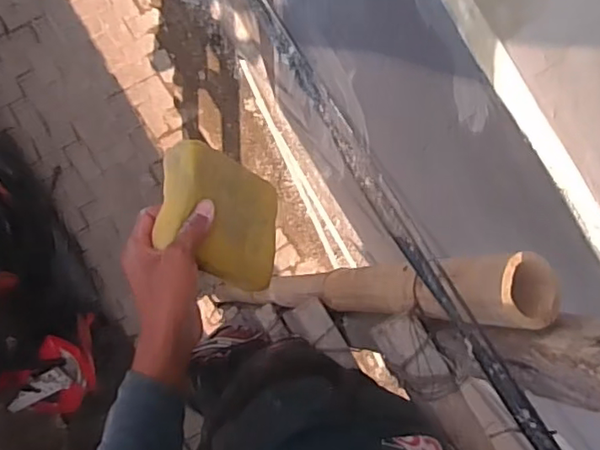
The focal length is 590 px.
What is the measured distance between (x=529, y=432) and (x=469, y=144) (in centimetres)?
64.2

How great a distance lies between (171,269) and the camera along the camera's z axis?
1.645 feet

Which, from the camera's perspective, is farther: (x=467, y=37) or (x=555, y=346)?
(x=467, y=37)

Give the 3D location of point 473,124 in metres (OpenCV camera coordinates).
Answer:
(0.271, -0.158, 0.909)

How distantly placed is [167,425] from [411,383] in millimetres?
212

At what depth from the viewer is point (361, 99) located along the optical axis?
57.31 inches

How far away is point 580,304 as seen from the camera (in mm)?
858

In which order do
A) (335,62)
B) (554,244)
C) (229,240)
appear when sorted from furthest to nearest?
1. (335,62)
2. (554,244)
3. (229,240)

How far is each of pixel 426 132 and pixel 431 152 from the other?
2.01 inches

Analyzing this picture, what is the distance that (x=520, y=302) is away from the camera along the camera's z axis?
1.311 ft

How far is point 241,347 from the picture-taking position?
106.4cm

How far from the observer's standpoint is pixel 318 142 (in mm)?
2371

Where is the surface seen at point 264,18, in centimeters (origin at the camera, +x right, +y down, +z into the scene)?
(-2.6, -15.3, 43.6)

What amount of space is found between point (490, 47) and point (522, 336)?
1.527 feet

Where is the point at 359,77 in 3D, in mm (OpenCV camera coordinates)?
(140, -347, 1373)

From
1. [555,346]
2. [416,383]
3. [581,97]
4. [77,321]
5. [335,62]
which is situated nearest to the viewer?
[555,346]

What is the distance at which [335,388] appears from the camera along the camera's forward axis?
2.035 ft

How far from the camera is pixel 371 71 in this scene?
1273 mm

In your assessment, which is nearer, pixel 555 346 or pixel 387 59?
pixel 555 346

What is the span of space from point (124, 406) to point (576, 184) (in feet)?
1.982

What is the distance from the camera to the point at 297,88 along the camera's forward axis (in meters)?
2.302

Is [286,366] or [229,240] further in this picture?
[286,366]

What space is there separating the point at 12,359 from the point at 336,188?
147.8cm
